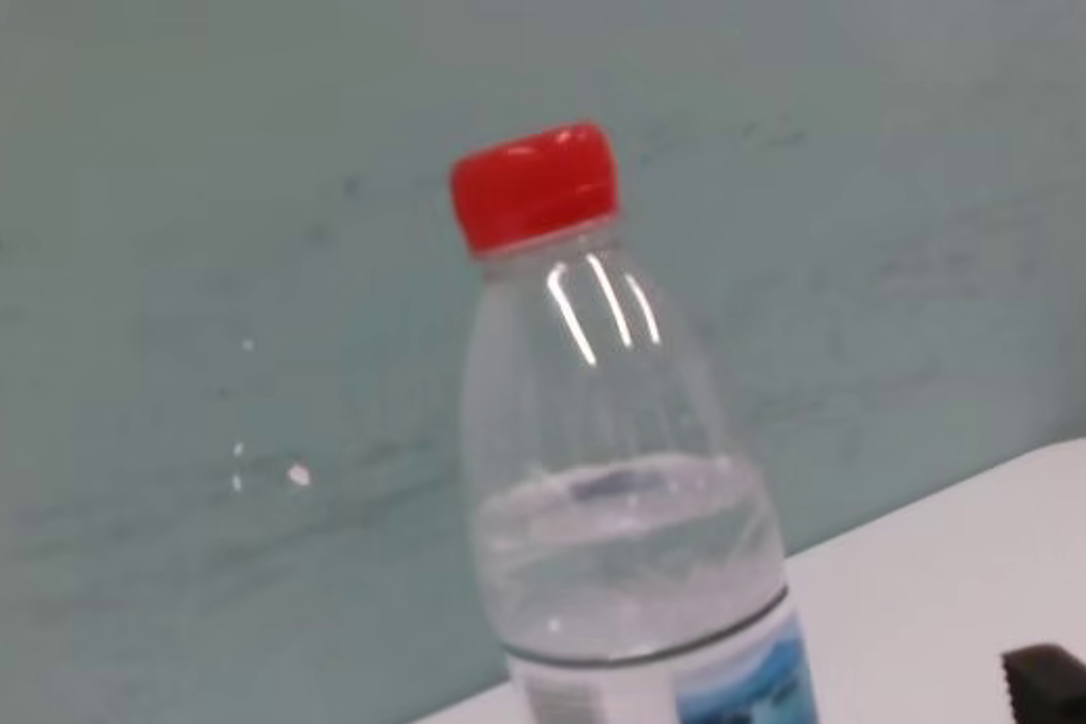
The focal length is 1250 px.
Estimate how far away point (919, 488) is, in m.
0.70
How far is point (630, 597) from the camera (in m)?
0.24
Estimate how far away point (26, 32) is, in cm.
45.7
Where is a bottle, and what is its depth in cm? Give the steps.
Pixel: (626, 538)
Edges: (478, 574), (764, 494)
Apparent size = sqrt((764 - 478)**2 + (574 - 494)**2) = 297 px
Real size ~ 6.1 cm
Depth = focal length * real size / apparent size = 1250 * 6.1 / 297 = 25.7 cm
